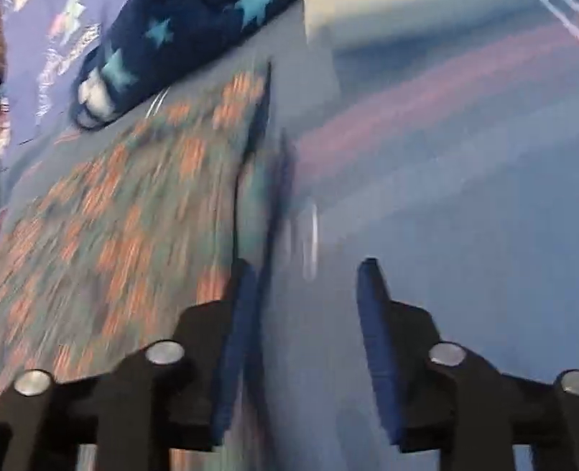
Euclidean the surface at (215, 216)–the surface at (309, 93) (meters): 0.089
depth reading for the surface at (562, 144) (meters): 0.148
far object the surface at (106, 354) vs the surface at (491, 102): surface at (106, 354)
